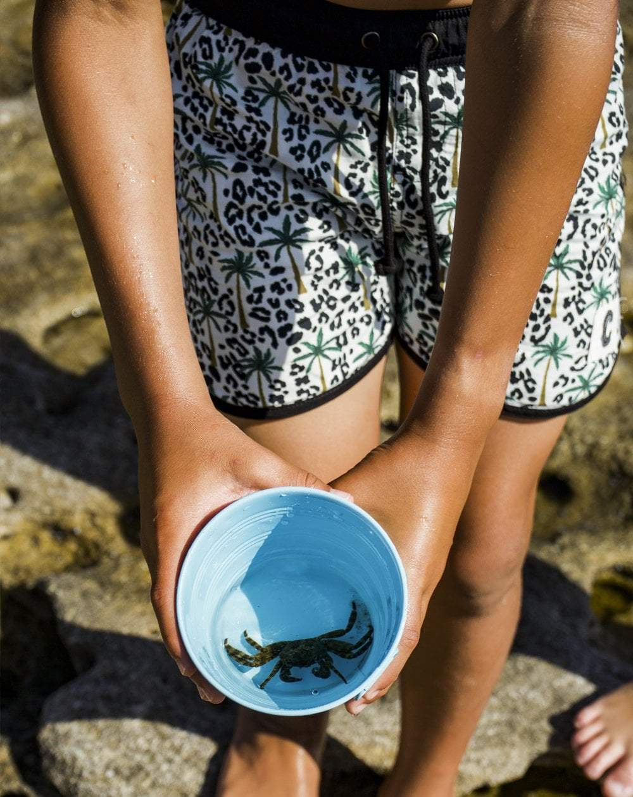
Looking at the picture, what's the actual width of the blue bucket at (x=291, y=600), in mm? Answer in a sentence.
The span of the blue bucket at (x=291, y=600) from edge to edge is 123 mm.
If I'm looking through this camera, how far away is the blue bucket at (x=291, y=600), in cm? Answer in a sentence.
The blue bucket at (x=291, y=600) has a depth from the camera of 77.8 cm.
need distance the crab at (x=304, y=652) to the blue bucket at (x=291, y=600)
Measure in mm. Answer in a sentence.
The direct distance between the crab at (x=304, y=652) and the blue bucket at (x=291, y=600) works out to 33 mm.
